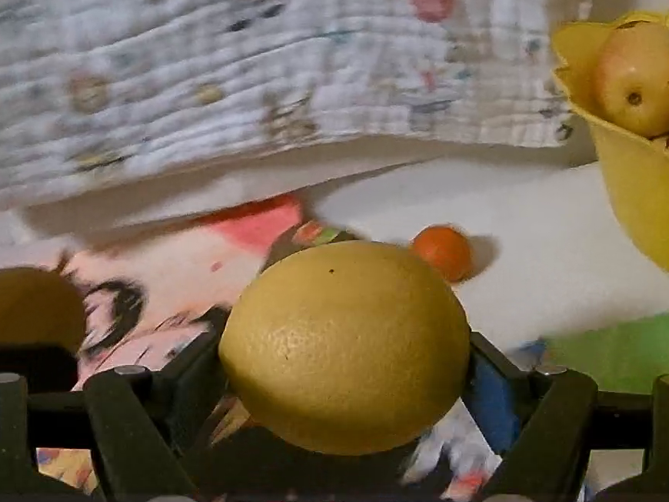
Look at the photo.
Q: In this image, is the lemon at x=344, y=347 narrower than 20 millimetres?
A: No
